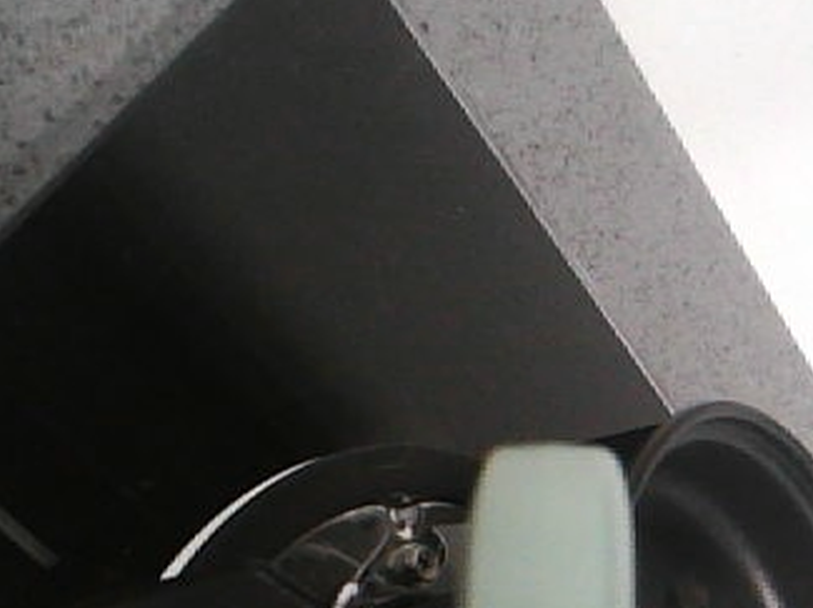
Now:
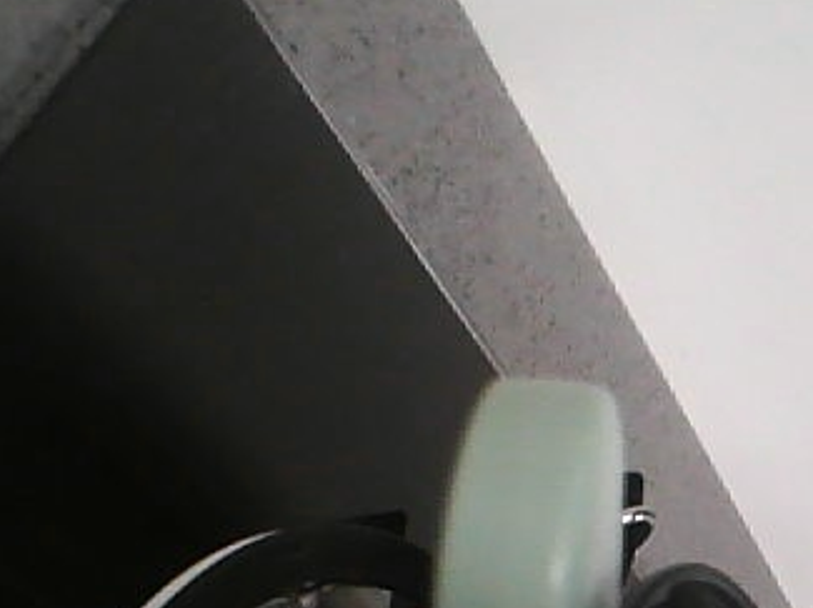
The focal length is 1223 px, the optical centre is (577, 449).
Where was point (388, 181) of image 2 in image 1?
[516, 153]
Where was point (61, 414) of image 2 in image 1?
[180, 318]
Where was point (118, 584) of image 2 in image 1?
[225, 473]
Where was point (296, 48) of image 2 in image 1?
[426, 26]
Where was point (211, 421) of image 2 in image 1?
[323, 344]
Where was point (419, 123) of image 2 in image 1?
[550, 104]
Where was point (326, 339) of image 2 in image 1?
[442, 286]
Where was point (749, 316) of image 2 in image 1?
out of view
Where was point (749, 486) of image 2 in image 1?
out of view
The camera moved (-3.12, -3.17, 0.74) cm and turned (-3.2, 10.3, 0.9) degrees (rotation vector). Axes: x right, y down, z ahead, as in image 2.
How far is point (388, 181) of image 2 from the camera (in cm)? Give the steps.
Same point in image 1: (516, 153)
Lens distortion: small
Without the rotation = (516, 153) rotated by (3.2, -10.3, -0.9) degrees = (283, 73)
Shift in y = 73 - 181 = -108 px
Pixels from centre = 73 - 449 = -376 px
Depth = (focal length · move down - pixels from centre · move ahead) / shift = (1223 · (-3.17) - (-376) · 0.74) / (-108) = (-3876.91 - (-278.24)) / (-108) = -3598.67 / (-108) = 33.3 cm
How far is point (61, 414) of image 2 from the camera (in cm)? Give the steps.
Same point in image 1: (180, 318)
Lens distortion: small
Without the rotation = (180, 318) rotated by (3.2, -10.3, -0.9) degrees = (-88, 243)
Shift in y = 243 - 414 = -171 px
Pixels from centre = 243 - 449 = -206 px
Depth = (focal length · move down - pixels from centre · move ahead) / shift = (1223 · (-3.17) - (-206) · 0.74) / (-171) = (-3876.91 - (-152.44)) / (-171) = -3724.47 / (-171) = 21.8 cm
